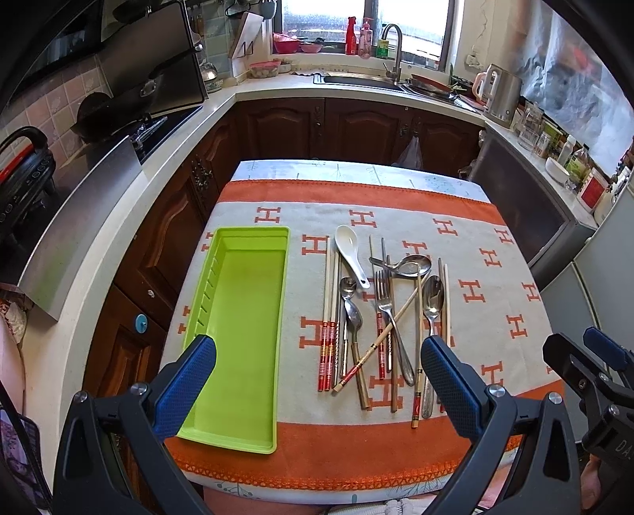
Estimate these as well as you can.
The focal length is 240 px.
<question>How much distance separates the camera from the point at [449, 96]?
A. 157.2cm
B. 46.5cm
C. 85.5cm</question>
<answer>C.</answer>
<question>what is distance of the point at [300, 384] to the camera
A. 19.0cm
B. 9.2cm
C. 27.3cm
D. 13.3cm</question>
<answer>C.</answer>
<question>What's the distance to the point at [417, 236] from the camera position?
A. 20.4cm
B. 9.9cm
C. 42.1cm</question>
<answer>C.</answer>
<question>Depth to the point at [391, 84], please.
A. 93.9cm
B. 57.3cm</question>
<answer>A.</answer>
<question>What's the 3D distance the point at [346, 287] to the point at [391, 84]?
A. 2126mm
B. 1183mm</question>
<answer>B.</answer>
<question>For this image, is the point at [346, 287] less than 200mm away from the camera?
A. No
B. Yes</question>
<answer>A.</answer>
